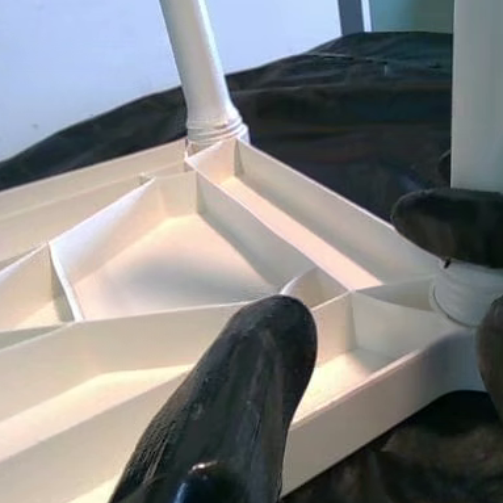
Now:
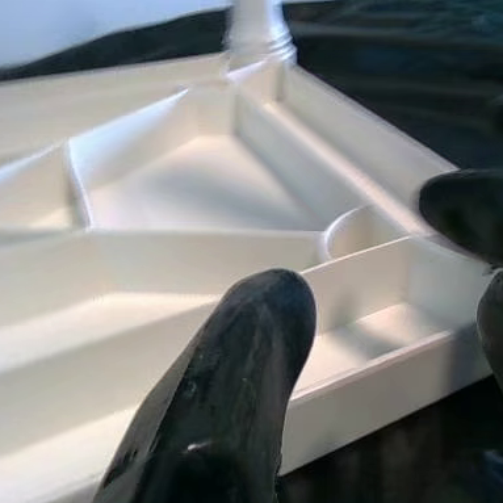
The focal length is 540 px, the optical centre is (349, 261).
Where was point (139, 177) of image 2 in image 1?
[118, 264]
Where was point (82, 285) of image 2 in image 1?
[81, 369]
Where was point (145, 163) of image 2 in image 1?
[121, 250]
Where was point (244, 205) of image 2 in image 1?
[213, 278]
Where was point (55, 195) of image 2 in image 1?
[41, 293]
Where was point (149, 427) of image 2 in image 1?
on the gripper
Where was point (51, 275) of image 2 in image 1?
[54, 364]
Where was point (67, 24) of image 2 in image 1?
[33, 123]
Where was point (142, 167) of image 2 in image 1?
[119, 254]
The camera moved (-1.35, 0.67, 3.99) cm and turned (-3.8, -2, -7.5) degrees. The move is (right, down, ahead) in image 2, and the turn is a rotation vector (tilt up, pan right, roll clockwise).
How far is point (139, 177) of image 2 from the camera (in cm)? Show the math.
In image 1: (118, 264)
Lens distortion: small
With the camera's turn undone = (118, 264) rotated by (3.8, 2, 7.5) degrees = (143, 200)
Parallax in y = 200 − 177 = 23 px
Pixels from centre = 200 − 261 = -61 px
Depth = (focal length × move down − pixels from centre × move ahead) ÷ parallax = (540 × 0.67 − (-61) × 3.99) ÷ 23 = (361.8 − (-243.39)) ÷ 23 = 605.19 ÷ 23 = 26.3 cm
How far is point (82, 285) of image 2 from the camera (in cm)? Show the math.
In image 1: (81, 369)
Lens distortion: small
With the camera's turn undone = (81, 369) rotated by (3.8, 2, 7.5) degrees = (97, 297)
Parallax in x = 97 − 82 = 15 px
Pixels from centre = 97 − 349 = -252 px
Depth = (focal length × move right − pixels from centre × move ahead) ÷ parallax = (540 × (-1.35) − (-252) × 3.99) ÷ 15 = (-729 − (-1005.48)) ÷ 15 = 276.48 ÷ 15 = 18.4 cm
